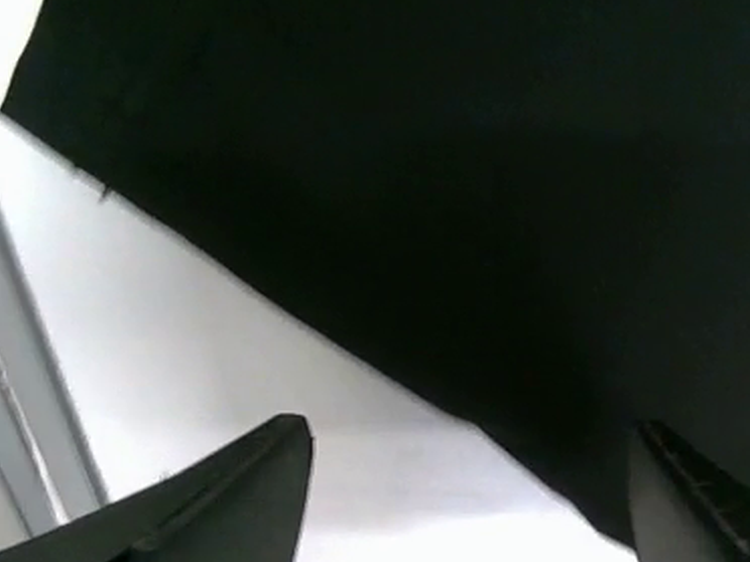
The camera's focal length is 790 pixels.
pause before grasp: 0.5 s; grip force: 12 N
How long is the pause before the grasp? The pause before the grasp is 0.5 s.
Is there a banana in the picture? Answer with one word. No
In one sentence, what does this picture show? It shows a close view of a large black, cloth-like item against a bright white surface, with the dark tips of a gripper at the lower edge.
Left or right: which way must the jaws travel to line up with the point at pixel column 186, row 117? left
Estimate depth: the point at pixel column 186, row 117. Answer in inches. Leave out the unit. 5
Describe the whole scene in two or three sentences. A large, very dark piece of what looks like fabric fills most of the view, its edge running diagonally across a bright white surface. Dark gripper fingertips poke in at the bottom left and bottom right. Grey strips run along the left side.
